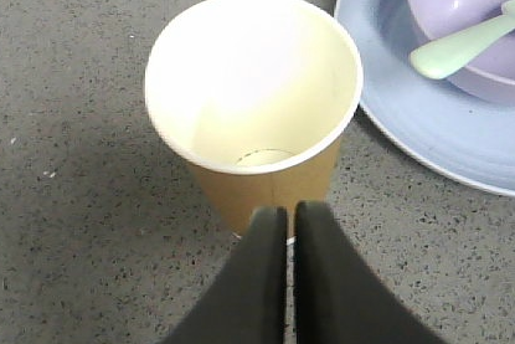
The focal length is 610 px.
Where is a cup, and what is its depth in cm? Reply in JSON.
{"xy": [255, 73], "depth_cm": 29.6}
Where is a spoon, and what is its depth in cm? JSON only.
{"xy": [437, 60], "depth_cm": 31.5}
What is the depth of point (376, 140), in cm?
37.2
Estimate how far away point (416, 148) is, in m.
0.35
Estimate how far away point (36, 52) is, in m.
0.42
